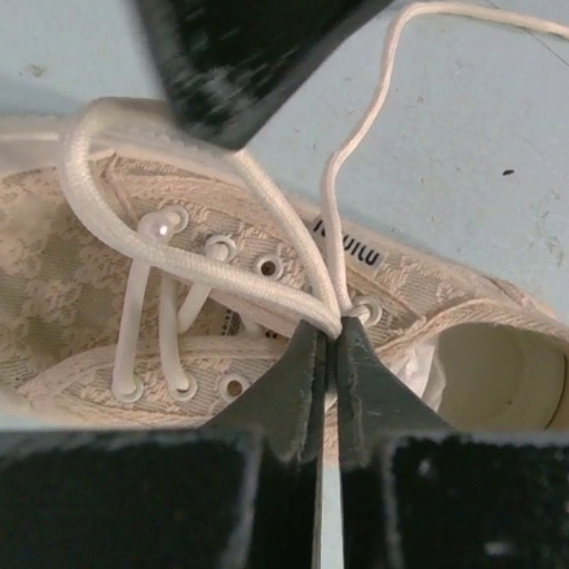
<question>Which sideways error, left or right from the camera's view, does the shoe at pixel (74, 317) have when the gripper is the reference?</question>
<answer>Left</answer>
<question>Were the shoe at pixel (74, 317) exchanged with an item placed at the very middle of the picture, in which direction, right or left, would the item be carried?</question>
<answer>Left</answer>
